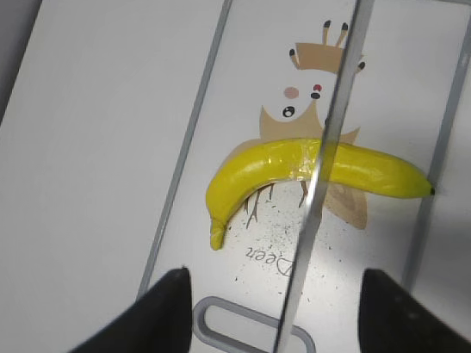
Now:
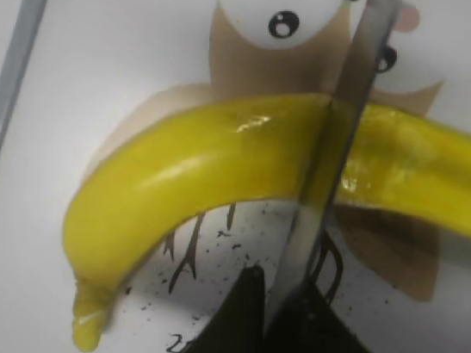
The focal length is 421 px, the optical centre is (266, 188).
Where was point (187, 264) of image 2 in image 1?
[253, 216]
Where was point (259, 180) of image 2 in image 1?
[272, 168]
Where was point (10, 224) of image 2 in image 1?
[186, 201]
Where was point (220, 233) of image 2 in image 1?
[267, 201]
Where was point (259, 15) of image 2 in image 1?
[278, 109]
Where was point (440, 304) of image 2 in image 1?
[371, 230]
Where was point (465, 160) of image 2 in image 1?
[351, 154]
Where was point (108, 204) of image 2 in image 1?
[219, 181]
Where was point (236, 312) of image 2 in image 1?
on the gripper
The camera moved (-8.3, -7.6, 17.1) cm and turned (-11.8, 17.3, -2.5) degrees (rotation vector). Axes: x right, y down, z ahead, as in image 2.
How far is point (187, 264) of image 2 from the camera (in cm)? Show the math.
Same point in image 1: (253, 216)
Lens distortion: small
Without the rotation = (253, 216) rotated by (11.8, -17.3, 2.5) degrees = (120, 124)
Parallax in y = 124 − 264 = -140 px
Pixels from centre = 124 − 188 = -64 px
Depth = (focal length × move down − pixels from centre × move ahead) ÷ parallax = (421 × (-7.6) − (-64) × 17.1) ÷ (-140) = (-3199.6 − (-1094.4)) ÷ (-140) = -2105.2 ÷ (-140) = 15.0 cm
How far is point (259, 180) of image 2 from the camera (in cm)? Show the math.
Same point in image 1: (272, 168)
Lens distortion: small
Without the rotation = (272, 168) rotated by (11.8, -17.3, 2.5) degrees = (142, 73)
Parallax in x = 142 − 259 = -117 px
Pixels from centre = 142 − 266 = -124 px
Depth = (focal length × move right − pixels from centre × move ahead) ÷ parallax = (421 × (-8.3) − (-124) × 17.1) ÷ (-117) = (-3494.3 − (-2120.4)) ÷ (-117) = -1373.9 ÷ (-117) = 11.7 cm
